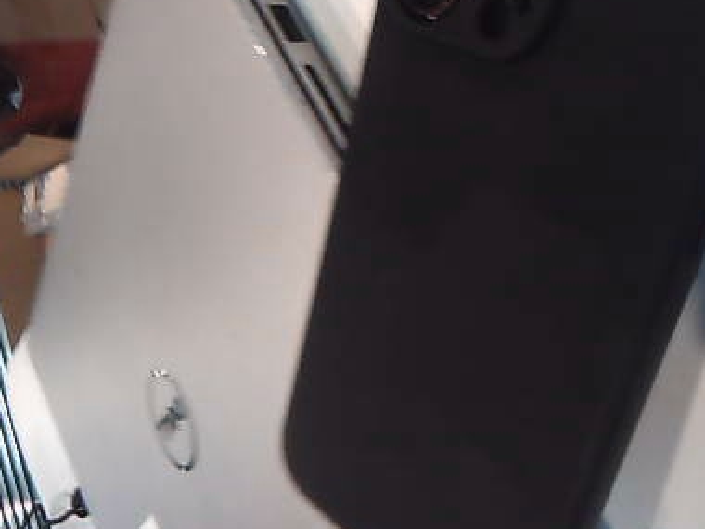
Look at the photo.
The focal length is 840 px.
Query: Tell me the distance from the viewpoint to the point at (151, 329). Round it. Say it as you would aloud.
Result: thirteen inches
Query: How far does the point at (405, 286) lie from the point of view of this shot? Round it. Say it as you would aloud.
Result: seven inches
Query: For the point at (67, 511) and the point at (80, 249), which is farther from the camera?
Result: the point at (67, 511)
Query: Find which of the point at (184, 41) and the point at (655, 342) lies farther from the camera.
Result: the point at (184, 41)
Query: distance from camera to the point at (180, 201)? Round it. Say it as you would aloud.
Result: eleven inches
